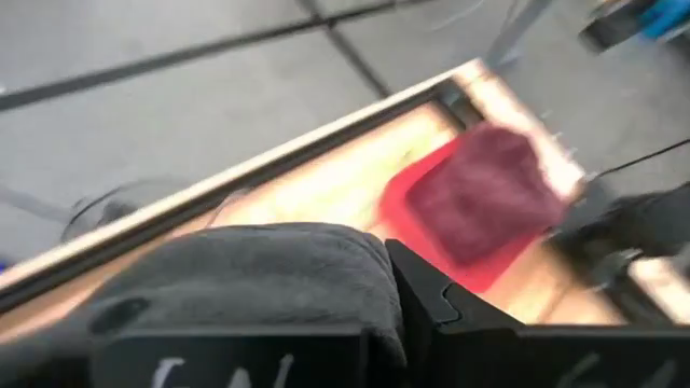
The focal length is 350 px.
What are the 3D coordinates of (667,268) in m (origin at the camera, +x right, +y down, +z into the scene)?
(0.595, 0.133, 0.642)

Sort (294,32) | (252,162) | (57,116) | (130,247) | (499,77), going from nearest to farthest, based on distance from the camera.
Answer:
(130,247), (252,162), (57,116), (294,32), (499,77)

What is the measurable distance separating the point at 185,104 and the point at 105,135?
326mm

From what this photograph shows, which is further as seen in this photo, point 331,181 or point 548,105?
point 548,105

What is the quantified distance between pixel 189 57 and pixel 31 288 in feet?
4.864

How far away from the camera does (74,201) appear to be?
3.796ft

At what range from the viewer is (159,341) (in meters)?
0.034

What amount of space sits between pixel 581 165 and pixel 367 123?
6.818 feet

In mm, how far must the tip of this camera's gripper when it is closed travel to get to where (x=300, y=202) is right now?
379

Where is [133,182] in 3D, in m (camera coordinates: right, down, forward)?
(-0.772, -0.053, 1.247)

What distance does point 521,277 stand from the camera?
1.763 feet

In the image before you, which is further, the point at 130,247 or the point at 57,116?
the point at 57,116

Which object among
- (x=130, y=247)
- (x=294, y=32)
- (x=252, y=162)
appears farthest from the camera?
(x=294, y=32)

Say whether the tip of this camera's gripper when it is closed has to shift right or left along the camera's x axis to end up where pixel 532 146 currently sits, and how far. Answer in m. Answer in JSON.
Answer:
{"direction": "right", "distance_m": 0.241}

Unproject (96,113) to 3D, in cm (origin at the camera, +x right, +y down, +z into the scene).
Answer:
(-95.4, -31.8, 131.2)

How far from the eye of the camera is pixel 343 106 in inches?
68.25

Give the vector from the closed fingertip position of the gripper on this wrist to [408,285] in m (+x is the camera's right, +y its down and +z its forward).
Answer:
(0.003, 0.000, -0.035)

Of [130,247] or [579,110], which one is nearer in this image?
[130,247]

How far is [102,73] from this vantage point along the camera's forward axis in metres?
1.388

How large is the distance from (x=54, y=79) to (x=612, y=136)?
308.9cm

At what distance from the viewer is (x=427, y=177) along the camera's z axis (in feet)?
1.711

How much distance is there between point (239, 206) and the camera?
451mm

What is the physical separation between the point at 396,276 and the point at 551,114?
2571 millimetres

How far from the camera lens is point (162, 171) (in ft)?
4.262

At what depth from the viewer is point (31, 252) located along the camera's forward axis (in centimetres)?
105.4

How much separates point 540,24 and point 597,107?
80.5cm

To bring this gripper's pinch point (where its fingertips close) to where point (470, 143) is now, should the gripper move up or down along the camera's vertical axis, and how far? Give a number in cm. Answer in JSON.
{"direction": "up", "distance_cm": 9.7}
